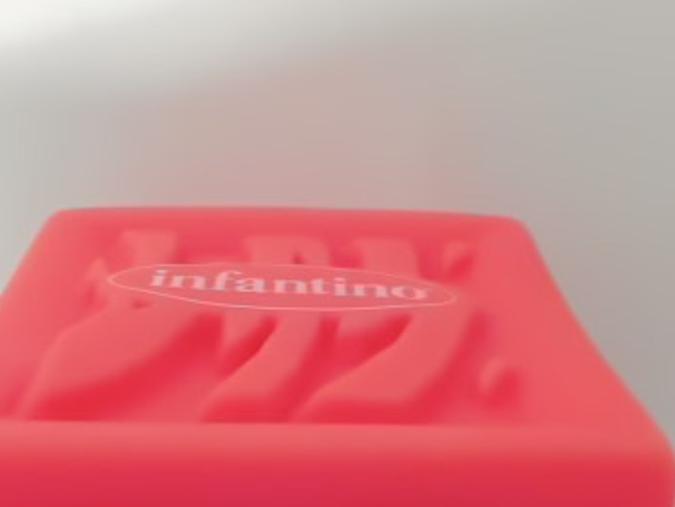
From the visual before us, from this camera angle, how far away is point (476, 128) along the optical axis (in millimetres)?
138

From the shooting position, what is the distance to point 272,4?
132 millimetres

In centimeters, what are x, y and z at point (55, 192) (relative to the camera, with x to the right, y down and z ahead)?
(-4.0, -0.9, 13.9)

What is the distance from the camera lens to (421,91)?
0.446 feet

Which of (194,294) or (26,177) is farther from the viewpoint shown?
(26,177)

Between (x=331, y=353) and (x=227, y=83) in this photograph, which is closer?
(x=331, y=353)

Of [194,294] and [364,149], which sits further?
[364,149]

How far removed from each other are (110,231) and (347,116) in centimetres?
4.5

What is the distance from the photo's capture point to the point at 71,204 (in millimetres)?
140

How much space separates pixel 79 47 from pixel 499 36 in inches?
2.24

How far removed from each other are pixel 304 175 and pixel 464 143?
0.075ft

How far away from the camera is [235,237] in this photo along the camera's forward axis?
0.105m

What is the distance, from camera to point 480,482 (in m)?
0.072

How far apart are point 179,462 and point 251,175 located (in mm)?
73

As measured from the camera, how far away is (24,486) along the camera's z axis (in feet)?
0.232

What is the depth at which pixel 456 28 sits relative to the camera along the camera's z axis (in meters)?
0.133

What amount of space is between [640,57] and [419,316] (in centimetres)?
6.6

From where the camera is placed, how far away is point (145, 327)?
84mm

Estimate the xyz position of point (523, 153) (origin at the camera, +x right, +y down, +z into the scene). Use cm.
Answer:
(2.6, -1.4, 13.9)

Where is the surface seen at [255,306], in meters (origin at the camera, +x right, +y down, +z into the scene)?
(-0.007, 0.005, 0.088)
